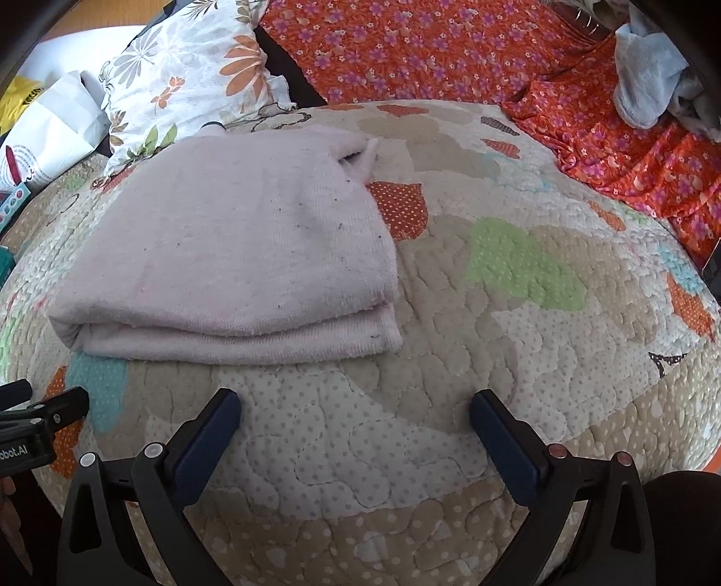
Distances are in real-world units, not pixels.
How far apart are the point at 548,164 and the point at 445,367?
0.36m

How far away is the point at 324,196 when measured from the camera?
0.12 metres

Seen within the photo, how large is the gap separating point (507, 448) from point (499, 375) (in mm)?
47

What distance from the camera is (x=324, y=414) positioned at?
0.11 meters

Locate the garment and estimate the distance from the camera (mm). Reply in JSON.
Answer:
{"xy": [235, 252], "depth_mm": 123}

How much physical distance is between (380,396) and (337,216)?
0.08 metres

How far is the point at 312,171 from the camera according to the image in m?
0.14

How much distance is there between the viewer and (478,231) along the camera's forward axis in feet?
0.59

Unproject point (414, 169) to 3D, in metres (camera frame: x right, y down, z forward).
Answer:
(0.058, -0.139, 0.244)

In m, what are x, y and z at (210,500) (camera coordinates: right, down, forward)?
(-0.060, 0.078, 0.082)

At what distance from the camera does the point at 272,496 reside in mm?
86

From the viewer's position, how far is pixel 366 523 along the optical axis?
0.264 ft

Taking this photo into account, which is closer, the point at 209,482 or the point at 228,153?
the point at 209,482

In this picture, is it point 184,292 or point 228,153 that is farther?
point 228,153

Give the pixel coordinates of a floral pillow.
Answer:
[189,76]

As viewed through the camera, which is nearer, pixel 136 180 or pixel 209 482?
pixel 209 482

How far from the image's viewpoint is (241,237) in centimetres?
12.8

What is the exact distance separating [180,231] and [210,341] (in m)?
0.07

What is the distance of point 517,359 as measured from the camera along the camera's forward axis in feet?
0.38
